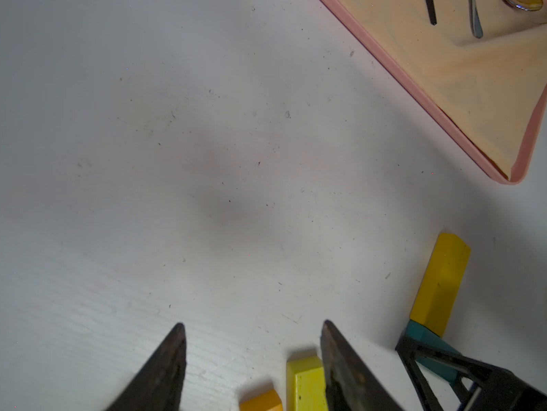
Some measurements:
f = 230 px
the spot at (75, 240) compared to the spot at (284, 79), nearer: the spot at (75, 240)
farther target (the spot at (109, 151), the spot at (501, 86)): the spot at (501, 86)
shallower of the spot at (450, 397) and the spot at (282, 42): the spot at (282, 42)
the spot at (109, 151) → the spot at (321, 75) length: 0.179 metres
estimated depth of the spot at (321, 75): 0.207 metres
